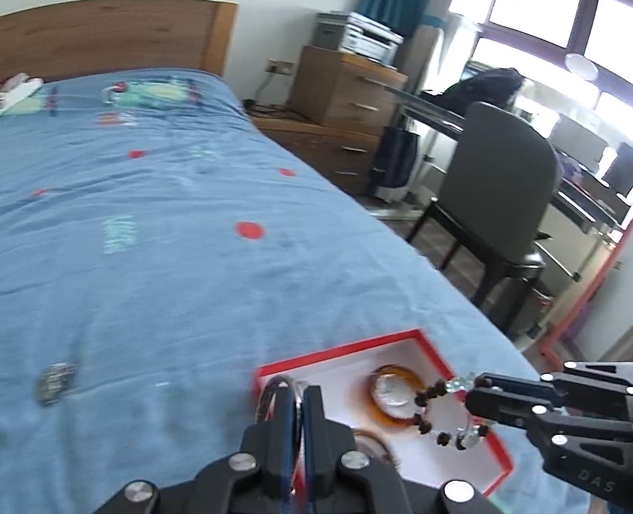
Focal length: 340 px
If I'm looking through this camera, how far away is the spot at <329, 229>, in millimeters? 585 mm
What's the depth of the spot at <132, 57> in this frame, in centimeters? 119.6 cm
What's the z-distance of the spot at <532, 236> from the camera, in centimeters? 92.3 cm
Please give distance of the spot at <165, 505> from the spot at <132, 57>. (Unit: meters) 1.733 m
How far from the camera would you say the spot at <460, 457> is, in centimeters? 28.6 cm
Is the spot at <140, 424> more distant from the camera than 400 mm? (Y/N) N
